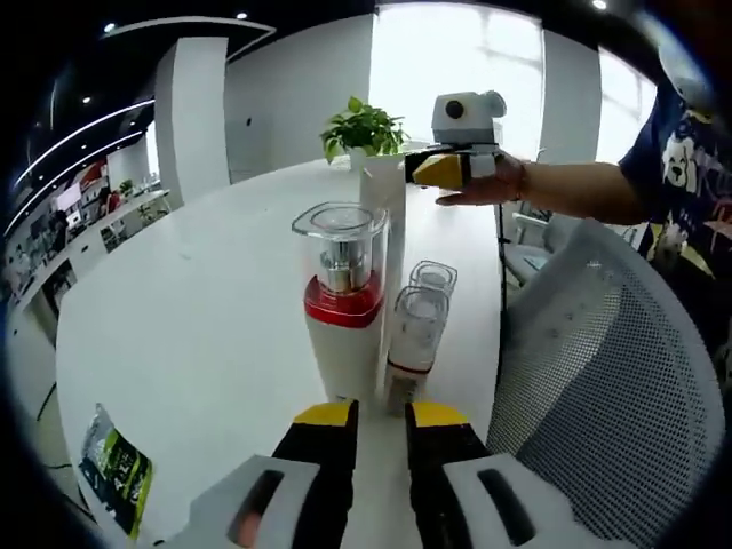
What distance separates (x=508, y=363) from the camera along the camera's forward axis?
0.23m

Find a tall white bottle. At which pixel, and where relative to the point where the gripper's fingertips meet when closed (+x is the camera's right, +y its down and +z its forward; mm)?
[380,214], offset (4, -86, -13)

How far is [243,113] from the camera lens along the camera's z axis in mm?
2147

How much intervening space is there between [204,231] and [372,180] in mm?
611

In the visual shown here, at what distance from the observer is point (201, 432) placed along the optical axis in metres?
0.15

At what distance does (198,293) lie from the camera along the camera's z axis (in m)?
0.31

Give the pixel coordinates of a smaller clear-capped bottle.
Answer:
[412,343]

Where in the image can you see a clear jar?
[432, 278]

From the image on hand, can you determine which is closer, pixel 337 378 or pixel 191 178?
pixel 337 378

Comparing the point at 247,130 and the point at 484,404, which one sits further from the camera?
the point at 247,130

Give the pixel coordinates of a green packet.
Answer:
[114, 469]

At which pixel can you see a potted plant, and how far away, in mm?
[364, 124], 864 mm

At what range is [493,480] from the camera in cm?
4.7

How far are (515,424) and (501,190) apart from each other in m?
0.25

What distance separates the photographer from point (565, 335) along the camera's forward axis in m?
0.17

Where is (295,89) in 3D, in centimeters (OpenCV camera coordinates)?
(-92.3, -224.2, 191.4)

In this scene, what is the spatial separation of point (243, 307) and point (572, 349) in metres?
0.38

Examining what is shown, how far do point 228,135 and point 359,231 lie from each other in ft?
12.04

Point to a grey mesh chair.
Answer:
(595, 378)

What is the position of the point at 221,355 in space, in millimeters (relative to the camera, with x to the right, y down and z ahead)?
(-177, 75, 225)

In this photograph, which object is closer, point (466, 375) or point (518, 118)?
point (466, 375)

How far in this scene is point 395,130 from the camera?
982 millimetres

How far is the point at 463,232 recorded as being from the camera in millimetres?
506
